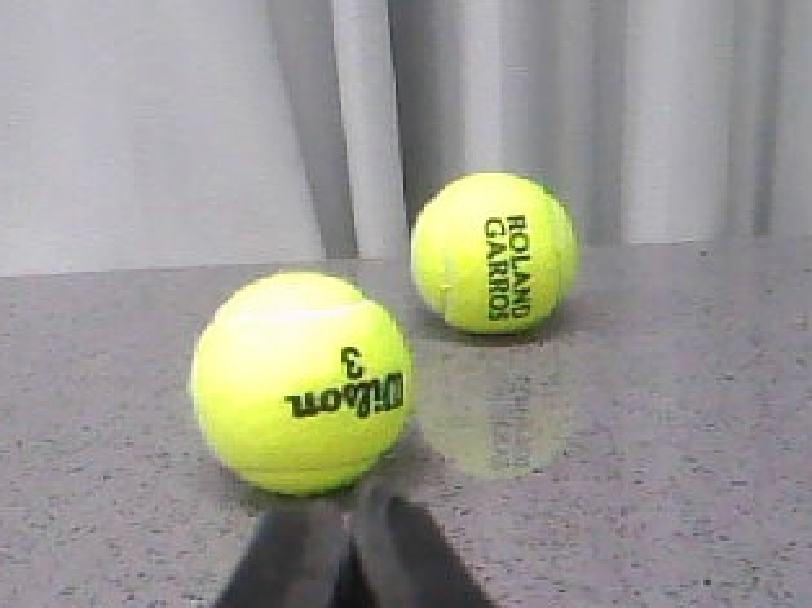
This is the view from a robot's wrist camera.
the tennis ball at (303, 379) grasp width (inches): 2.6
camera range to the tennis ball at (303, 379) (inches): 14.4
